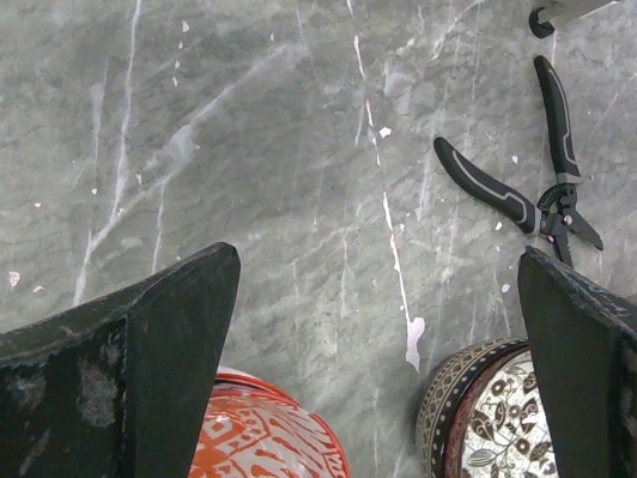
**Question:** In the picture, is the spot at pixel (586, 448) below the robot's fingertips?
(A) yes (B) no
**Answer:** (A) yes

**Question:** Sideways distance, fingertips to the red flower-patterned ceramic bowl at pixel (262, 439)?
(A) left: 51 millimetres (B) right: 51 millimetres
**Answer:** (A) left: 51 millimetres

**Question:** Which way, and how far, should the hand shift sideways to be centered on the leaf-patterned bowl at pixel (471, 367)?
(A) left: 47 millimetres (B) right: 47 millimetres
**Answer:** (B) right: 47 millimetres

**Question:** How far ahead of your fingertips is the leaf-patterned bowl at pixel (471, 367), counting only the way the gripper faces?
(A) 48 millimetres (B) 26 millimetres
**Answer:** (B) 26 millimetres

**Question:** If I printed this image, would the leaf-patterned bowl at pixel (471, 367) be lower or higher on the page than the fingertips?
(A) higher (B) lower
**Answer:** (B) lower

